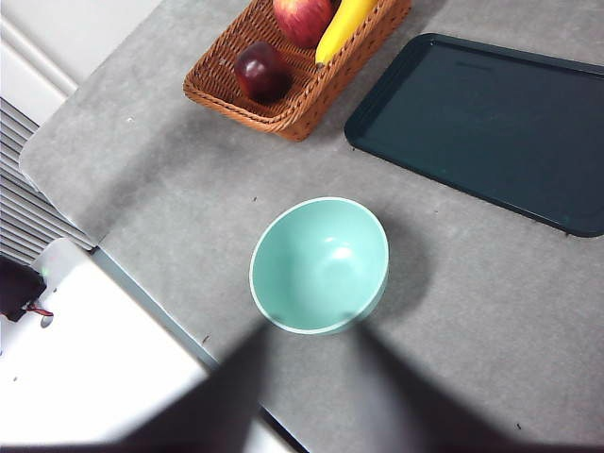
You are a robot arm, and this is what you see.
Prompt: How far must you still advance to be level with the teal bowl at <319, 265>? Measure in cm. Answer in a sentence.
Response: For the fingertips to be even with the teal bowl at <319, 265>, the arm must advance 24.7 centimetres.

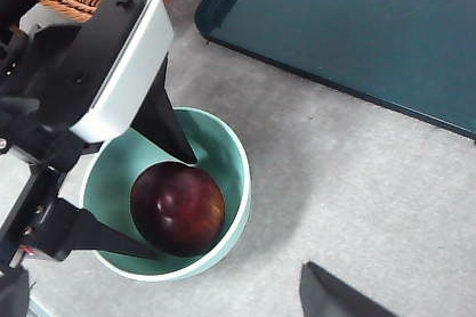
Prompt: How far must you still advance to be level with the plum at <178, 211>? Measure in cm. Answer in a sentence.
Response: For the fingertips to be even with the plum at <178, 211>, the arm must advance 17.3 centimetres.

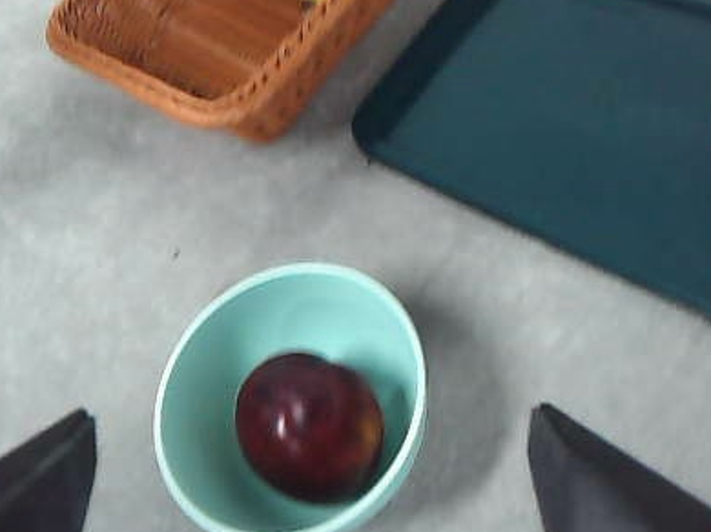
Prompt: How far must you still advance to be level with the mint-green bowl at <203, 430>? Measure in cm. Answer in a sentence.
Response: For the fingertips to be even with the mint-green bowl at <203, 430>, the arm must advance 20.3 centimetres.

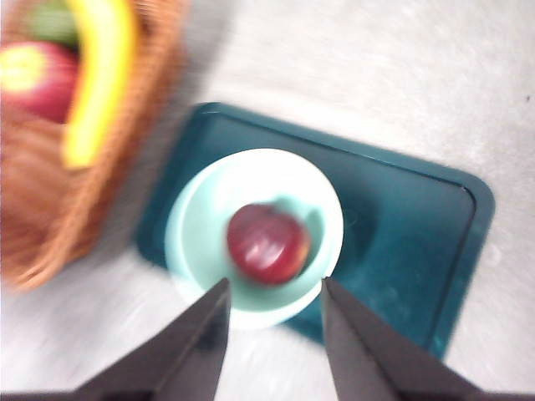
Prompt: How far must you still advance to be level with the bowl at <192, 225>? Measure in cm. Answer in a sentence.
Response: For the fingertips to be even with the bowl at <192, 225>, the arm must advance 15.3 centimetres.

